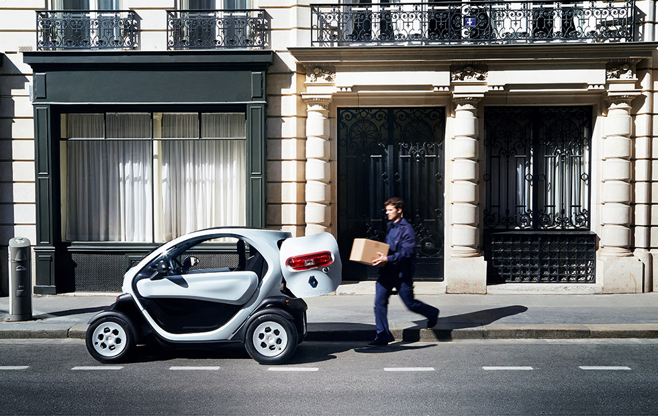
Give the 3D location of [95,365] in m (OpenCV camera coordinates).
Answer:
(-2.61, 1.76, 7.17)

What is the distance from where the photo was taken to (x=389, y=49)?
450 inches

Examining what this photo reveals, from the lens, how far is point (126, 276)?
24.2ft

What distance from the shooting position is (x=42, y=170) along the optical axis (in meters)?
11.8

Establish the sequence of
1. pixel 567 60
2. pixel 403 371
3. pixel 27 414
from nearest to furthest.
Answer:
pixel 27 414
pixel 403 371
pixel 567 60

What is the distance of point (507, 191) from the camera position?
40.6ft

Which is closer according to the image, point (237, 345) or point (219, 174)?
point (237, 345)

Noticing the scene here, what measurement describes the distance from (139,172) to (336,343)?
600 cm

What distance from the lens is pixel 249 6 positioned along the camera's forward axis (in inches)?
475

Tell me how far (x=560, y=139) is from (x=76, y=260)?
9.42m

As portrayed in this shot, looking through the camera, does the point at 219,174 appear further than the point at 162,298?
Yes

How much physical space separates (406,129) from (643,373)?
665 cm

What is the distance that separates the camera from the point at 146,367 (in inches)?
278

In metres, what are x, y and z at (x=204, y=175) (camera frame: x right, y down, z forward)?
(-2.39, -0.63, 12.36)

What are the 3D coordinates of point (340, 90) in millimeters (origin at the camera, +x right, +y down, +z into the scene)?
(214, -2144, 11750)

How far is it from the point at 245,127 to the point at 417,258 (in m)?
4.10

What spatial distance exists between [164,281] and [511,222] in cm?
745

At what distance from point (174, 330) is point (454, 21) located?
7701mm

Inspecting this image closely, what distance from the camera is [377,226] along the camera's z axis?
12305mm

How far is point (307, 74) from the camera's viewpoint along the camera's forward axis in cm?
1177

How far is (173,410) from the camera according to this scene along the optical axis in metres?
5.59

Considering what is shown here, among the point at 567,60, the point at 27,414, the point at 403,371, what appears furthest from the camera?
the point at 567,60
